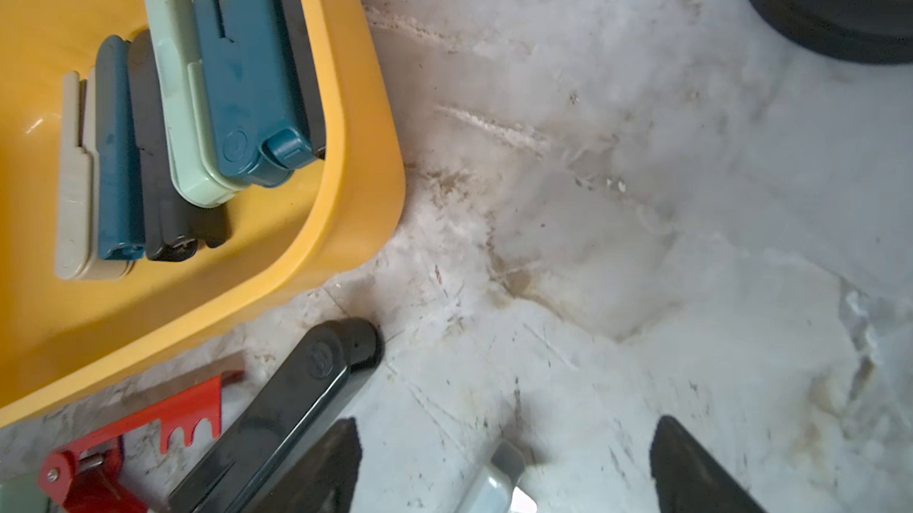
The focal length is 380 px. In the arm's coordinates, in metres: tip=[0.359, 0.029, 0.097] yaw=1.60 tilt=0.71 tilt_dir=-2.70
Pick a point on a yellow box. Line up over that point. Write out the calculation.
Yellow box: pixel (60, 338)
Where the gripper would land: (567, 376)
Error right in the image: about -0.365 m
Error up in the image: about 0.001 m
Image right, in the arm's axes = (cos(yaw), sin(yaw)) = (cos(1.60), sin(1.60)) = (-0.029, 1.000)
Image up, in the arm's axes = (-sin(yaw), cos(yaw)) = (-1.000, -0.029)
Move = error right * image right + error up * image up = -0.365 * (-0.029, 1.000) + 0.001 * (-1.000, -0.029) = (0.010, -0.365) m
New position = tip + move = (0.359, 0.029) + (0.010, -0.365) = (0.369, -0.336) m
Length of the move = sqrt(0.010^2 + (-0.365)^2) = 0.365 m
Lined up already (within 0.02 m)? 0.365 >= 0.02, so no
